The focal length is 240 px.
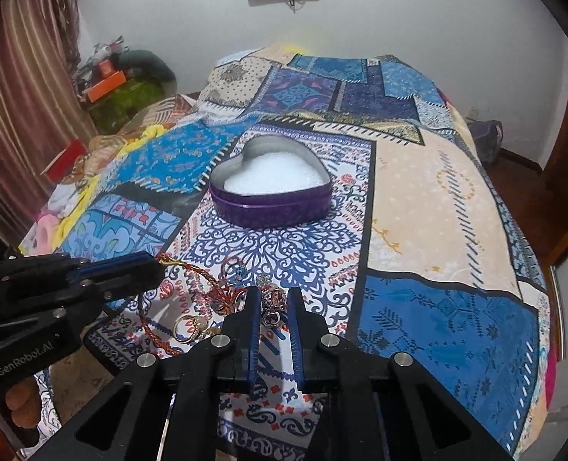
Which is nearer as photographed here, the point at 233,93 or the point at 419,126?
the point at 419,126

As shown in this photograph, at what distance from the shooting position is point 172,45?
1.176 meters

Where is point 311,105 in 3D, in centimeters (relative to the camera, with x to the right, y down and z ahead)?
(6.4, -27.9, 47.9)

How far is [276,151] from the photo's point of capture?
0.232 metres

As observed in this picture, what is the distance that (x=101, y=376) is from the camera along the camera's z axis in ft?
0.315

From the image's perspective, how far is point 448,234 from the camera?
17.9cm

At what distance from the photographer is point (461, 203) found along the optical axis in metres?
0.205

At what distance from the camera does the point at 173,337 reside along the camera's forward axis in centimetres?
13.4

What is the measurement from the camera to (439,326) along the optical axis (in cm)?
11.7

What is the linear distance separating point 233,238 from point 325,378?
13.9cm

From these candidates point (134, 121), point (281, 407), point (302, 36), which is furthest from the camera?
point (302, 36)

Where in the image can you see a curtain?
[18,95]

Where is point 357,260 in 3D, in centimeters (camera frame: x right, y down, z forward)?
(5.3, 2.1, 16.6)

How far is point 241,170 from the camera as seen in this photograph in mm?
211

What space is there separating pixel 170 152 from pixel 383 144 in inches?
11.53

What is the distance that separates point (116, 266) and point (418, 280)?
0.192 meters

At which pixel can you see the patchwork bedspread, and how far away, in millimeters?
(432,213), 198 millimeters

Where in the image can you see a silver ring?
(273,300)

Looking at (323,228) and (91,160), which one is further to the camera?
(91,160)

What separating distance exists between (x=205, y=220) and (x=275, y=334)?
12.1 centimetres
